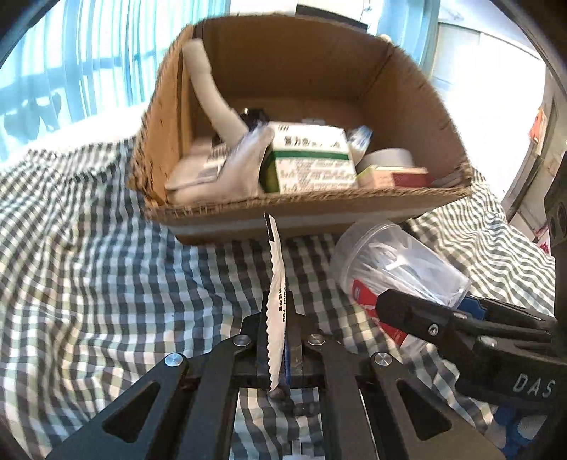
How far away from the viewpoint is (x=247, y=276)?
205 millimetres

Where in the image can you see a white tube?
(213, 96)

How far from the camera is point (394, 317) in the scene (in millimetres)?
106

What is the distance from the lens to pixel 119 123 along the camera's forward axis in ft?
1.02

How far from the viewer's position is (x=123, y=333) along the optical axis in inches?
5.93

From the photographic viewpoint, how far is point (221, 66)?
0.720 feet

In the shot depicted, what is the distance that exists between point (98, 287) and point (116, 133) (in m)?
0.29

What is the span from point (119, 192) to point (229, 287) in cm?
20.1

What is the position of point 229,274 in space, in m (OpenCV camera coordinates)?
(-0.044, 0.030, 0.204)

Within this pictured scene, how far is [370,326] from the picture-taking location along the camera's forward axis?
187 mm

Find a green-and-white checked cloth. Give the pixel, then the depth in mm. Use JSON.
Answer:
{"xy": [89, 248], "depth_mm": 191}

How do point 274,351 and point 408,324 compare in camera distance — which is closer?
point 274,351

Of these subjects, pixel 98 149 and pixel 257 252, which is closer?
pixel 257 252

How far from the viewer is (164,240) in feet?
0.72

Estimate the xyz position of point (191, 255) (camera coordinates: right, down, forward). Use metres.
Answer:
(-0.084, 0.012, 0.211)

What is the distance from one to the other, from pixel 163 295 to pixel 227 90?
0.965 feet

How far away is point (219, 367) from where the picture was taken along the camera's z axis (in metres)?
0.06

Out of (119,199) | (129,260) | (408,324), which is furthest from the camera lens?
(119,199)
